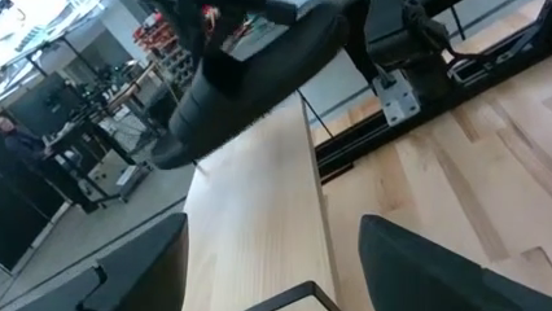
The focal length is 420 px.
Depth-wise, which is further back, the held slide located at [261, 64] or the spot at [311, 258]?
the held slide located at [261, 64]

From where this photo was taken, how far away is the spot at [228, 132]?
about 17.5 inches

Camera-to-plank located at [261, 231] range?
about 15.5 inches

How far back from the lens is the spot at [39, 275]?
about 161.6 inches

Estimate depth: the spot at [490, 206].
about 17.9 inches

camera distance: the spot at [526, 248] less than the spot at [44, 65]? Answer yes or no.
yes

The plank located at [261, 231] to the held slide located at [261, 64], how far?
about 6.6 inches

